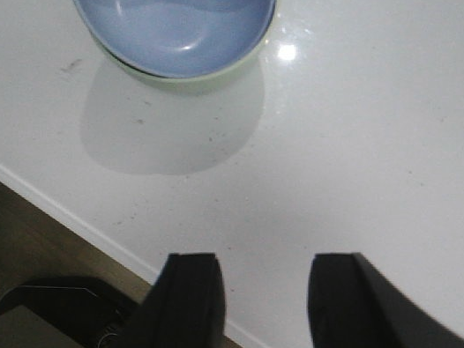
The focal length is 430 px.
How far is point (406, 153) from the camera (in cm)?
33.6
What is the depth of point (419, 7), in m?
0.376
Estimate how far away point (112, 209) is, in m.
0.315
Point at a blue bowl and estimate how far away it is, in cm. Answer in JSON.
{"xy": [175, 23], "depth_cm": 34.6}
